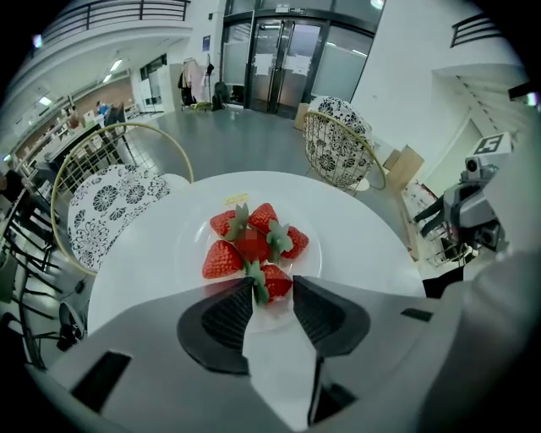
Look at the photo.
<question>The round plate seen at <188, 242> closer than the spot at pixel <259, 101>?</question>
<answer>Yes.</answer>
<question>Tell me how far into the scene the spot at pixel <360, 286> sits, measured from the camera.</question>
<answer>12.4 cm.</answer>
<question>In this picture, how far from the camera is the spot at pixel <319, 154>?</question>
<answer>54.9 cm.</answer>
